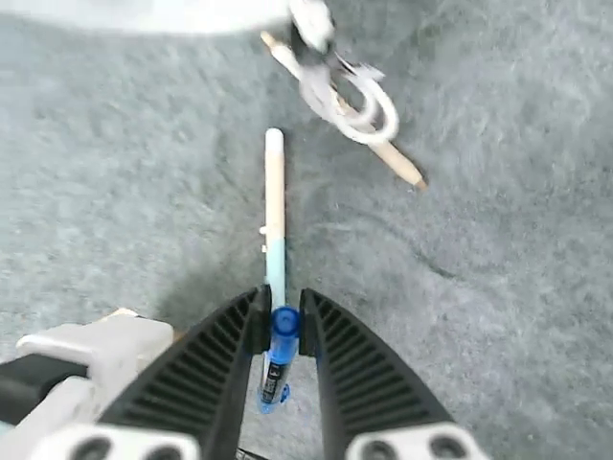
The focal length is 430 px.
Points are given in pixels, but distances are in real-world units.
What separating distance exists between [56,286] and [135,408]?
11.70 inches

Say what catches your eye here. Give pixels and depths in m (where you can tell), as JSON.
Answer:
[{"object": "pencil", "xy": [397, 163], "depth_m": 0.271}, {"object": "grey counter", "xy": [498, 288], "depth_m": 0.264}, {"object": "blue pen", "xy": [283, 327]}, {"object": "pale pen", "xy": [275, 205], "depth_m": 0.282}]

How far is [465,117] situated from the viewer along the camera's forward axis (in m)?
0.267

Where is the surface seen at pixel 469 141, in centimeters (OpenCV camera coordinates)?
(9.5, -5.5, 26.7)

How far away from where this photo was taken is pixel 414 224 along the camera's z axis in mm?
275

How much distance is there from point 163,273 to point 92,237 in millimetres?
65

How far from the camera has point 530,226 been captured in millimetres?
261

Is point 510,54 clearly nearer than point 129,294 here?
Yes

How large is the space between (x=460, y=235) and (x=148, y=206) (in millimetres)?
215

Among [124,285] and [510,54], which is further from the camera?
[124,285]

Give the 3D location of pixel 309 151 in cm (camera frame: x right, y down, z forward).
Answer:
(-0.4, -5.2, 28.7)

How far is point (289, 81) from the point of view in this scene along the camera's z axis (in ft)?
0.953

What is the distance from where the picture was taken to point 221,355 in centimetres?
10.2

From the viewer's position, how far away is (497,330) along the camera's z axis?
26.4 cm

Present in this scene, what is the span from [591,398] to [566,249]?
0.088 meters

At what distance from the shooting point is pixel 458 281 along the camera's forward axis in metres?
0.269

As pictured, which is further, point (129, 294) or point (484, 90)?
point (129, 294)

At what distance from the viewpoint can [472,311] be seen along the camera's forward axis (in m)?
0.267
